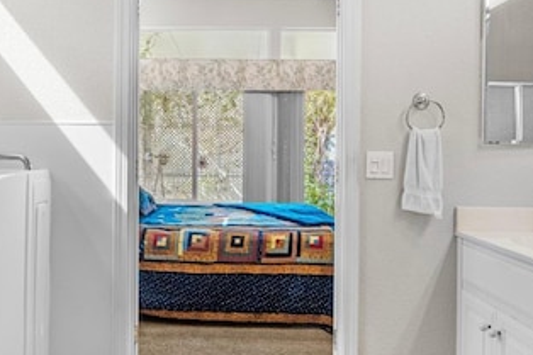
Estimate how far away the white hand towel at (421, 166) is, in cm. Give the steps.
Endpoints: (422, 128), (422, 215)
Physical span ≈ 34.8 cm
Span in the image = 215 - 128 = 87 px
Focal length ≈ 620 px
Depth = focal length * physical span / span in the image = 620 * 34.8 / 87 = 248.0 cm
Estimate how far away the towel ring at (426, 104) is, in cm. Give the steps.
Endpoints: (404, 114), (446, 114)
Physical span ≈ 17.1 cm
Span in the image = 446 - 404 = 42 px
Depth = focal length * physical span / span in the image = 620 * 17.1 / 42 = 252.4 cm
